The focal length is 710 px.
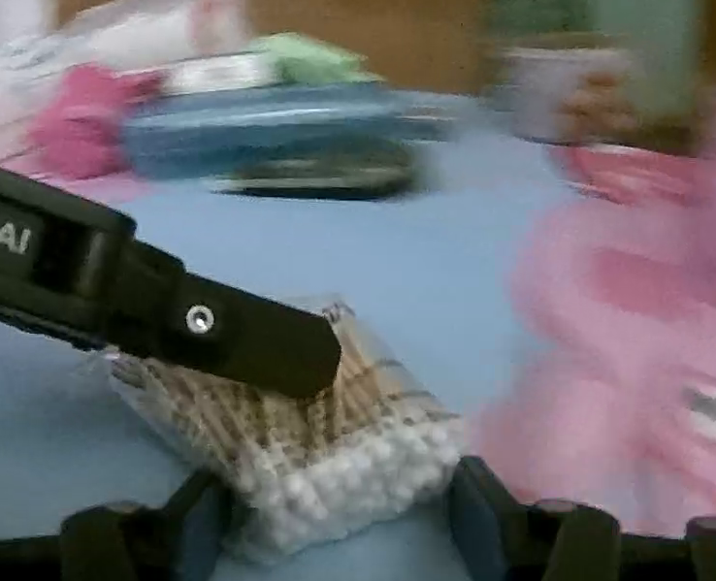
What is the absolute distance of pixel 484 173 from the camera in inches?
12.95

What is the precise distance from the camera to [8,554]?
0.08 metres

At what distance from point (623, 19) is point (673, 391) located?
32.8cm

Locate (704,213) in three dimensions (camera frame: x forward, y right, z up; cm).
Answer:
(19.7, 10.5, 2.3)

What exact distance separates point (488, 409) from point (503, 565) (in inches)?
3.21

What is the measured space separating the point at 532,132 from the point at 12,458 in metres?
0.32

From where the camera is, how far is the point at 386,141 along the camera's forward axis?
336mm

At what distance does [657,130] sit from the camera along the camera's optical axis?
1.252 feet

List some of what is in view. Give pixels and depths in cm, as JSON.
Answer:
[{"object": "pink cloth", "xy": [79, 118], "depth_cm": 33.2}, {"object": "green bottle", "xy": [536, 3], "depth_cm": 43.7}, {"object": "green cloth", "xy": [315, 55], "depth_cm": 38.0}, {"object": "blue flat case", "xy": [257, 132], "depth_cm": 32.8}]

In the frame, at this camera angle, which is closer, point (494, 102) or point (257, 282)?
point (257, 282)

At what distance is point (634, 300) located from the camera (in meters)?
0.21

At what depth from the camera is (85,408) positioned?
6.97 inches

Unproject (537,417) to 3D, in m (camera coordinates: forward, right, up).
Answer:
(0.164, 0.043, -0.030)

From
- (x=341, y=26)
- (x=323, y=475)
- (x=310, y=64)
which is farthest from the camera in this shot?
(x=341, y=26)

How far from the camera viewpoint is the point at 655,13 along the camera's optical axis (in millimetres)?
402

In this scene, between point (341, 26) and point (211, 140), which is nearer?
point (211, 140)

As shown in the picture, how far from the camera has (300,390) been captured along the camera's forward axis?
113 millimetres

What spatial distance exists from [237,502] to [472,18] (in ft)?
1.58
